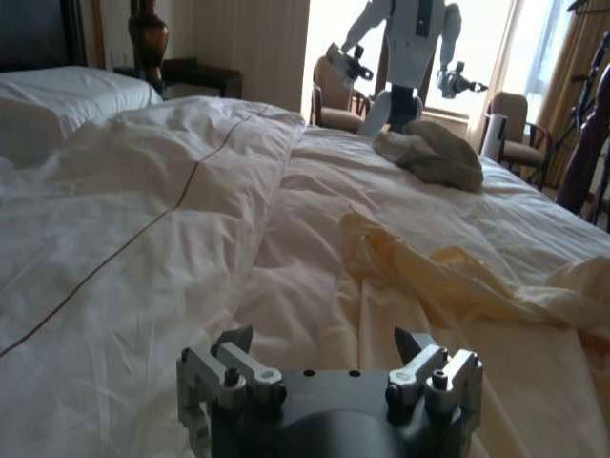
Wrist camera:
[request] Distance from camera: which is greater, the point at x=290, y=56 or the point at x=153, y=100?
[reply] the point at x=290, y=56
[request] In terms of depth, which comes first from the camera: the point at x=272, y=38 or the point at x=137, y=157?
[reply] the point at x=137, y=157
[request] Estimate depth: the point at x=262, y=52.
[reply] approximately 3.15 m
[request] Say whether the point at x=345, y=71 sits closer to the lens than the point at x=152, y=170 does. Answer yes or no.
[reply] no
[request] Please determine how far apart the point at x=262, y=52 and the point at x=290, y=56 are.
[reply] approximately 0.28 m
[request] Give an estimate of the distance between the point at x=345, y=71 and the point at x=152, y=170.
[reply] approximately 1.12 m
